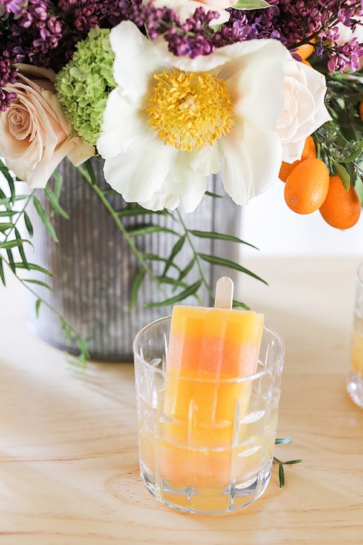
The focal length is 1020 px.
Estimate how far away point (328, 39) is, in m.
0.575
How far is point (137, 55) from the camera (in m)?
0.545
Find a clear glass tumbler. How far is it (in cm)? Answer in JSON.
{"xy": [204, 427], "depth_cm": 57.1}
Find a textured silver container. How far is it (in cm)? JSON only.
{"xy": [111, 265], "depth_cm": 71.8}
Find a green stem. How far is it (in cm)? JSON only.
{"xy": [123, 229], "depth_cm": 70.2}
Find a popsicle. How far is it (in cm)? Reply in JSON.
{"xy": [207, 386], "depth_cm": 56.2}
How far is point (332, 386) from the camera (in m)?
0.727
